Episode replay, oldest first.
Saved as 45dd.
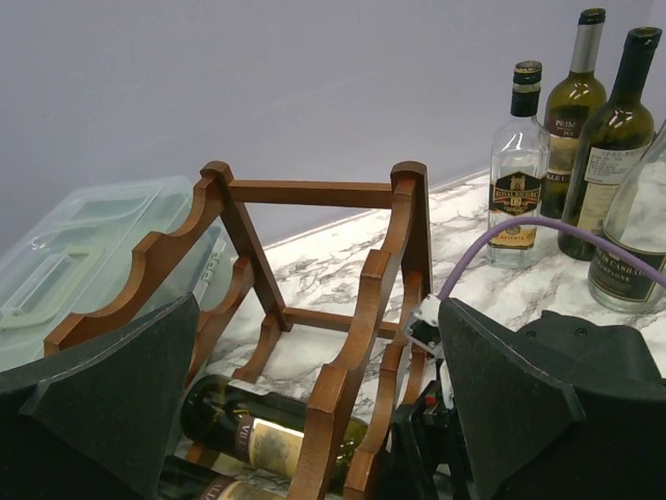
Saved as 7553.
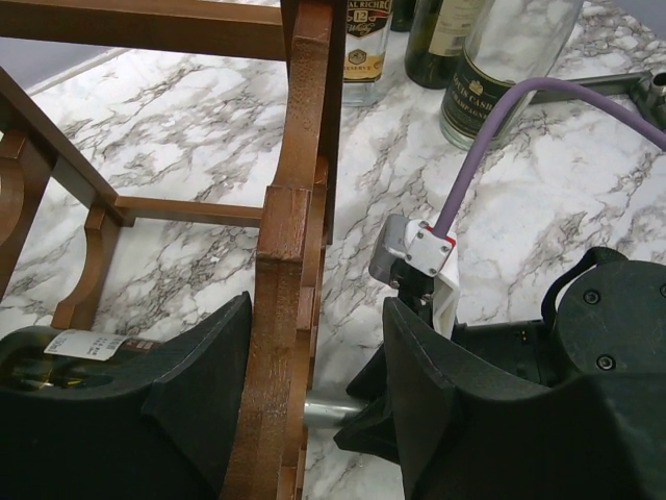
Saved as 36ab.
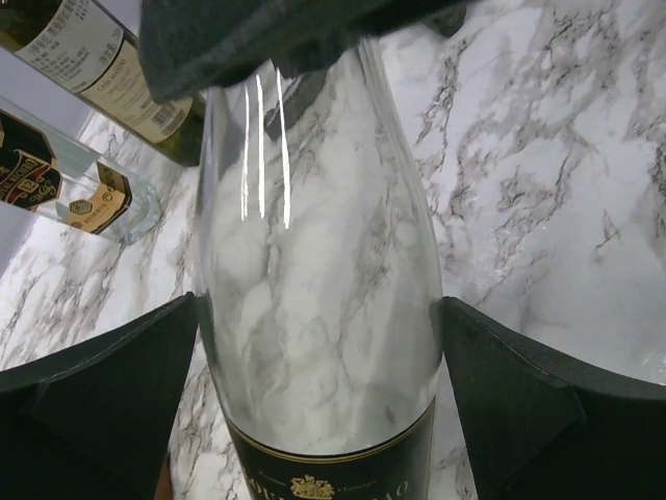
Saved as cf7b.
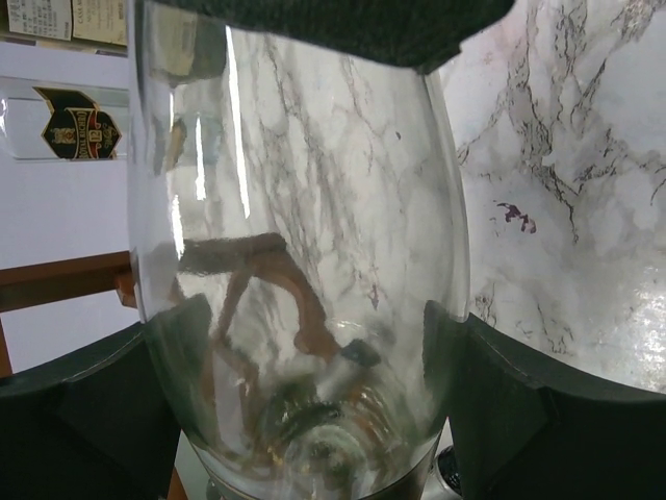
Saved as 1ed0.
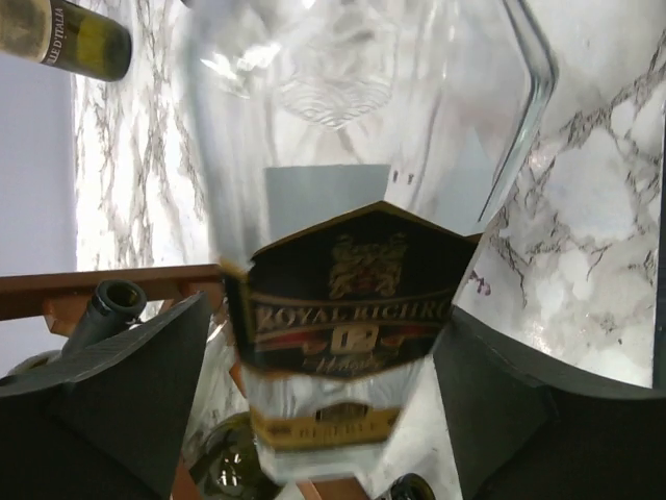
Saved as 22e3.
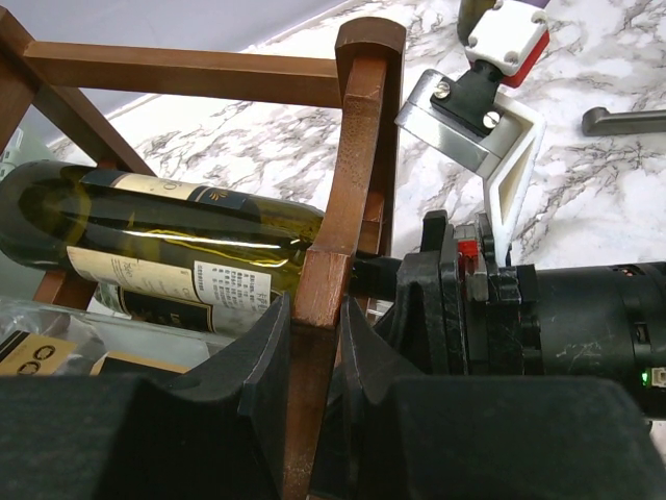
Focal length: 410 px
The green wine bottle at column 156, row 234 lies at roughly 24 cm from the camera.
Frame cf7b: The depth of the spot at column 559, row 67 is 20 cm.
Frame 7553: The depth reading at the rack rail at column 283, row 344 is 14 cm.
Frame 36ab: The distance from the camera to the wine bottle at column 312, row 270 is 10 cm.
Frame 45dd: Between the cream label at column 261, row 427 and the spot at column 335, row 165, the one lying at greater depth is the spot at column 335, row 165.
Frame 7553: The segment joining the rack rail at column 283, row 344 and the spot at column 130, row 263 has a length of 32 cm.
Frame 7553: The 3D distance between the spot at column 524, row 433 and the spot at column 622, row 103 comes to 59 cm.
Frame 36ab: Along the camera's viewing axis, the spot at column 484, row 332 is 11 cm out.
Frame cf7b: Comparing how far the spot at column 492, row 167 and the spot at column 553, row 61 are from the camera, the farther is the spot at column 492, row 167.
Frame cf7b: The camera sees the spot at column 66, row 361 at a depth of 9 cm.
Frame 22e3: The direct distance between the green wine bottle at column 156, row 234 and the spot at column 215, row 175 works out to 26 cm.
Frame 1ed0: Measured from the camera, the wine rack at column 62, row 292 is 29 cm away.
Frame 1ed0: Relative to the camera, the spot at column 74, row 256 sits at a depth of 64 cm.
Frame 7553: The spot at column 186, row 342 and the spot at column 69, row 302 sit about 32 cm from each other.
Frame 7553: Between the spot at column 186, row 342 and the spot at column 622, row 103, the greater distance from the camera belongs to the spot at column 622, row 103.
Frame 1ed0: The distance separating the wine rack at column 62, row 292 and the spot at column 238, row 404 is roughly 19 cm.
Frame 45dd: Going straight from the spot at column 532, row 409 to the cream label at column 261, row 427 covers 36 cm.
